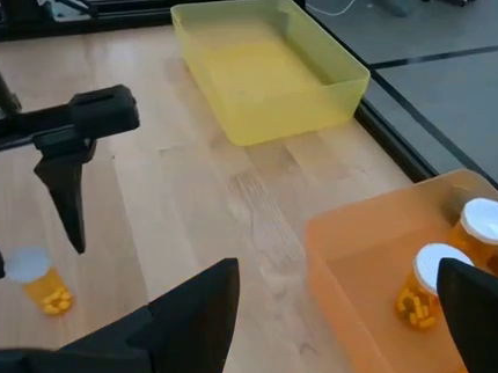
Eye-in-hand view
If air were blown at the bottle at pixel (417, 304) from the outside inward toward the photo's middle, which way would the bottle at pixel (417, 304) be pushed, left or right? left
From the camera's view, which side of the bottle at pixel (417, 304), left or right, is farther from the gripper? right
